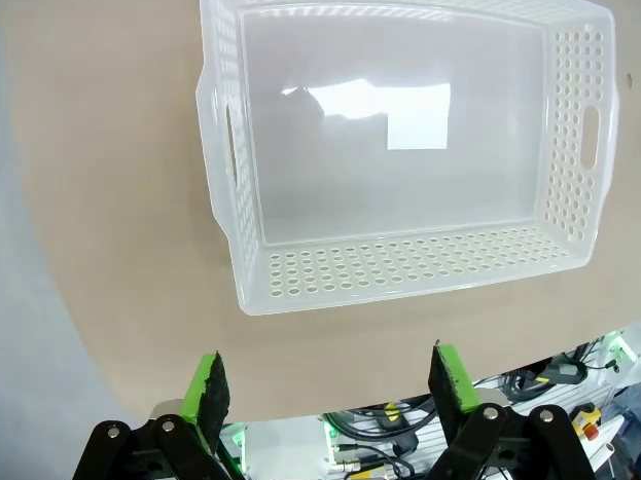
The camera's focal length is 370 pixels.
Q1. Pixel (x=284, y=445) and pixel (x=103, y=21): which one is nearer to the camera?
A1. pixel (x=103, y=21)

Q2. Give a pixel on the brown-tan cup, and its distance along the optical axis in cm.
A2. no brown-tan cup in this image

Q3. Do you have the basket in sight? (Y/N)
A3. Y

